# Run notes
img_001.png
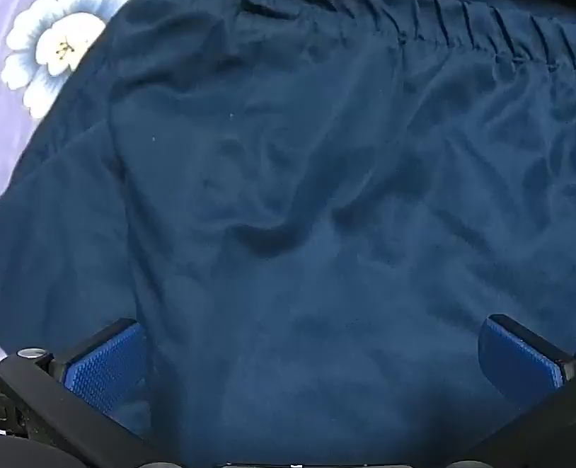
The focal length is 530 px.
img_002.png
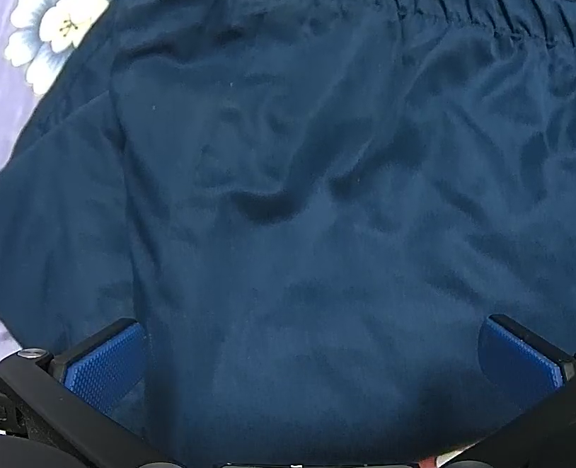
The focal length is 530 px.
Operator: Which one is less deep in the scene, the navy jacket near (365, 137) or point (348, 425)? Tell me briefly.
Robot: Going with point (348, 425).
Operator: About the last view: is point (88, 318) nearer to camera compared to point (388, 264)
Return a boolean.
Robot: false
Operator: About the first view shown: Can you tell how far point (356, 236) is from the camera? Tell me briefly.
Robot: 8.5 in.
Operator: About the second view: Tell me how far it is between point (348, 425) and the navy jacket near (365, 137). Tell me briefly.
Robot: Looks like 4.8 in.
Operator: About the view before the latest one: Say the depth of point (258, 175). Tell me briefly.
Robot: Roughly 8.9 in from the viewpoint.
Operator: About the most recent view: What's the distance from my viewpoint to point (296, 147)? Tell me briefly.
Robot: That's 8.8 in.
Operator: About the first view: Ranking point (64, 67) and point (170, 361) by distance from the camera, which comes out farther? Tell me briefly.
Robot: Looks like point (64, 67).
